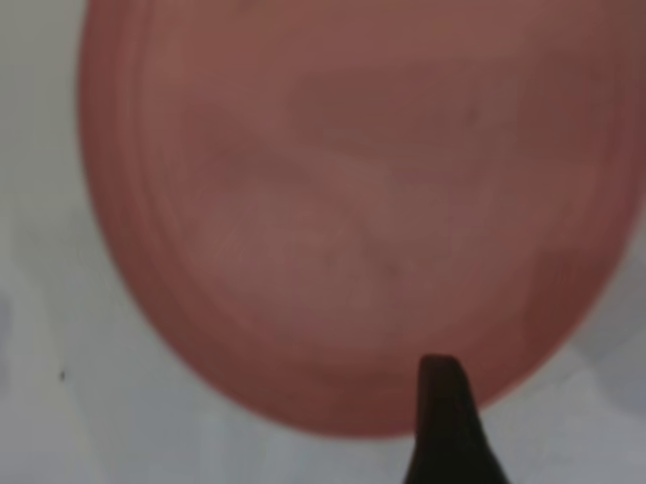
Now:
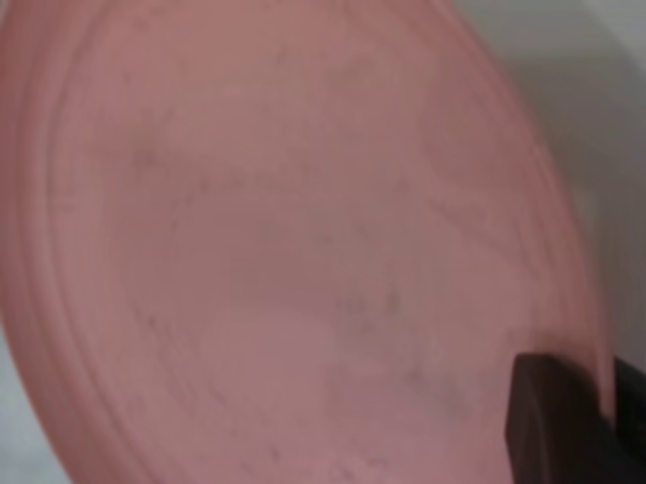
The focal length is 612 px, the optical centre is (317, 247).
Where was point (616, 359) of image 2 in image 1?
on the gripper
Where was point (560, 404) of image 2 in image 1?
on the gripper
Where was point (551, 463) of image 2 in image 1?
on the gripper
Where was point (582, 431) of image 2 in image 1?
on the gripper
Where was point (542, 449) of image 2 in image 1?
on the gripper
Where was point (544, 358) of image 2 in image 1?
on the gripper
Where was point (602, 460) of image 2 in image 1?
on the gripper
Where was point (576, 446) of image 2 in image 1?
on the gripper
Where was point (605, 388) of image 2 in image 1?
on the gripper
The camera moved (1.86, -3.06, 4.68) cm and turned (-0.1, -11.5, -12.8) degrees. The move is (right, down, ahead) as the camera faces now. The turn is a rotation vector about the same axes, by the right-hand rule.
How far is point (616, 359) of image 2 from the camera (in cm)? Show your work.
Same point in image 1: it moves with the camera, so can't triangulate
Depth by eye ≈ 12.5 cm
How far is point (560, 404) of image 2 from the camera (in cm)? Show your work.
Same point in image 1: it moves with the camera, so can't triangulate
Depth by eye ≈ 10.2 cm
